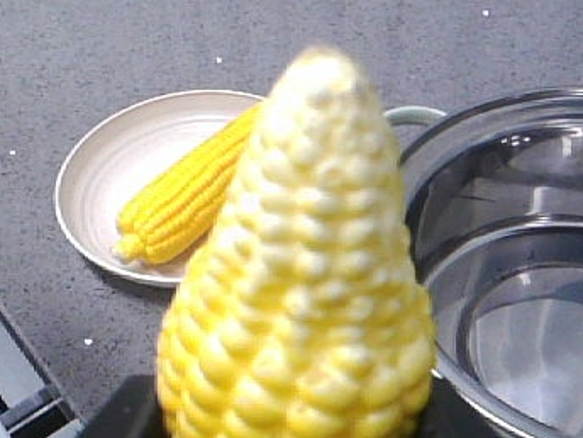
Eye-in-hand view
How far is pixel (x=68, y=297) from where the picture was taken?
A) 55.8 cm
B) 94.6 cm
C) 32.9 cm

A)

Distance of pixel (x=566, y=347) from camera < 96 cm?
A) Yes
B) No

A)

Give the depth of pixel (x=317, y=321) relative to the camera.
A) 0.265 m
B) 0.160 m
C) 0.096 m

C)

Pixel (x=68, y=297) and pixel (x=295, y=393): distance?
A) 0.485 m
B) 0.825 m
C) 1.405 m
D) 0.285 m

A)

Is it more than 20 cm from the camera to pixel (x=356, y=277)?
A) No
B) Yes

A)

